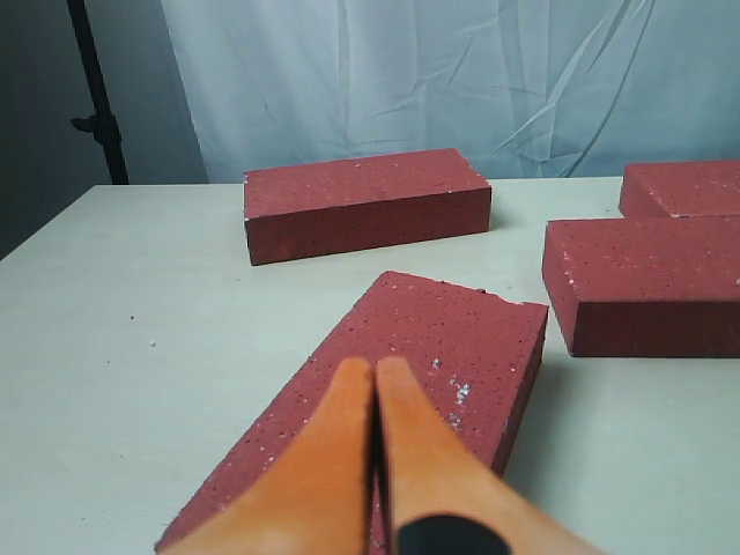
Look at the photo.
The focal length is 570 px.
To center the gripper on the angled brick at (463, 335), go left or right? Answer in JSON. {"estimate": "right"}
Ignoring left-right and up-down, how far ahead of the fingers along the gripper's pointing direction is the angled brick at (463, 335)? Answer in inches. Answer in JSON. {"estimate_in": 8.4}
